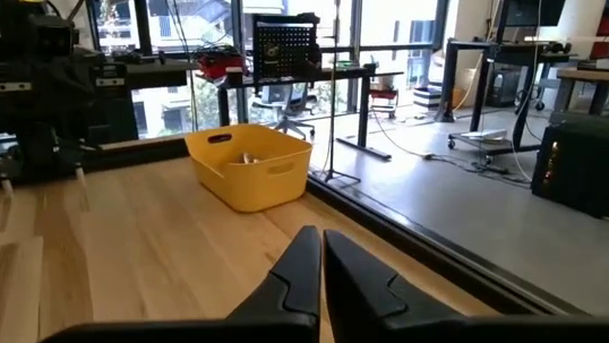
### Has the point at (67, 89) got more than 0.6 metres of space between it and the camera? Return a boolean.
False

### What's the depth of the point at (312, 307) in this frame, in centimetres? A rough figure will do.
6

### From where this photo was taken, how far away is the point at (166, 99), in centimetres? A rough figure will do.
333

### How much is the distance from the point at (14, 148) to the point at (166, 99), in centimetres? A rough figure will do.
284

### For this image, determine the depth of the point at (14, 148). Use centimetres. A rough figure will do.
65

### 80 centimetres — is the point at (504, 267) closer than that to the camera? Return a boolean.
False

